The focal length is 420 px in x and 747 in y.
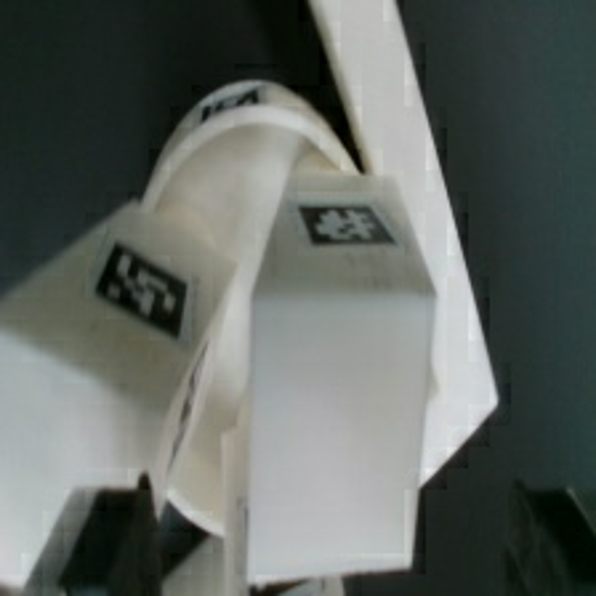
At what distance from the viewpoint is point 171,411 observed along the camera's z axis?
0.090 m

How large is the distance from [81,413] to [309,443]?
1.78 inches

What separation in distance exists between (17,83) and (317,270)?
131 millimetres

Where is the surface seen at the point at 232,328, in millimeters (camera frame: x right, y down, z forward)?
(-29, 8, 175)

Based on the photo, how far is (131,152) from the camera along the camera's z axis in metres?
0.162

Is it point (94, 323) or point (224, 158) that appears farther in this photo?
point (224, 158)

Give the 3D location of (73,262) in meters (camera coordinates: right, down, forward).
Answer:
(-0.055, -0.004, 0.101)

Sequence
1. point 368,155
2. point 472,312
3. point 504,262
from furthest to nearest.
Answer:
point 504,262 > point 472,312 > point 368,155

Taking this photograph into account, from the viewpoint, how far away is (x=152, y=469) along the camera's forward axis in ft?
0.289

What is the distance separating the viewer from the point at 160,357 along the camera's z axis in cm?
9.6

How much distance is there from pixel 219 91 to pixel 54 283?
0.083 metres

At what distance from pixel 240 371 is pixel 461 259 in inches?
3.67

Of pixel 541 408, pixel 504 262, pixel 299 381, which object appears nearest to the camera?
pixel 299 381

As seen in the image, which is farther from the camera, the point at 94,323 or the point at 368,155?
the point at 368,155

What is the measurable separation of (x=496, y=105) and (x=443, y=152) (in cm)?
2.4

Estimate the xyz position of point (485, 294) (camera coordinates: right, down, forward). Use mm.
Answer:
(87, 0, 200)

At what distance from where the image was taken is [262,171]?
16.2 cm

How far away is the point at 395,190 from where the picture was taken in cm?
12.9

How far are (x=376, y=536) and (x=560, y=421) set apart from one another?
18.1 centimetres

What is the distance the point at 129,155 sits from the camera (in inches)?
6.39

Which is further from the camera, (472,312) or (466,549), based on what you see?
(466,549)

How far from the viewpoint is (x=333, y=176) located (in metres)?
0.136

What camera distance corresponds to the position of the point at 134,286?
4.23 inches
